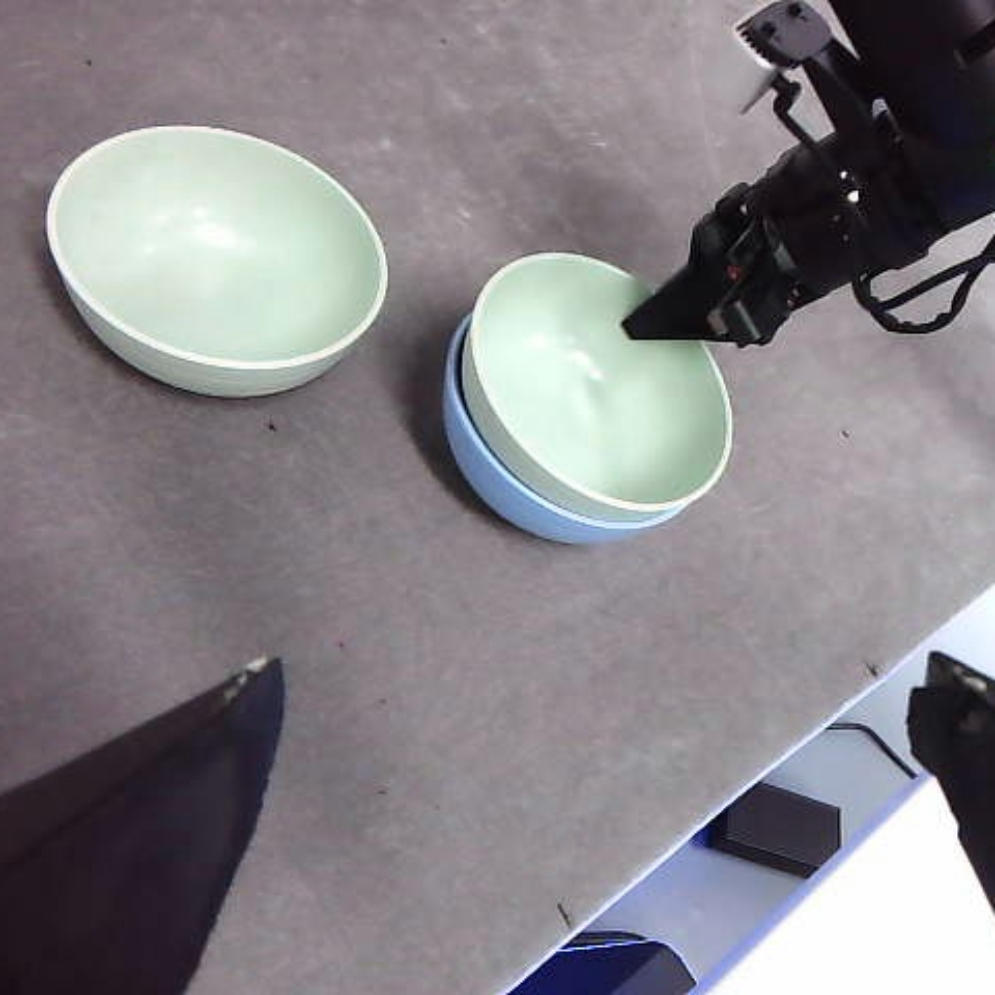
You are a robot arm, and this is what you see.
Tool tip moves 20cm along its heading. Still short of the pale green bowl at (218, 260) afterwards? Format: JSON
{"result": true}
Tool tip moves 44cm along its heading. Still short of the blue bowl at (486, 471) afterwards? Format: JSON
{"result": false}
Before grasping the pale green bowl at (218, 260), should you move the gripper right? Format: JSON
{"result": false}
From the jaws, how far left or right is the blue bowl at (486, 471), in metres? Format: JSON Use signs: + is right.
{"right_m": -0.052}
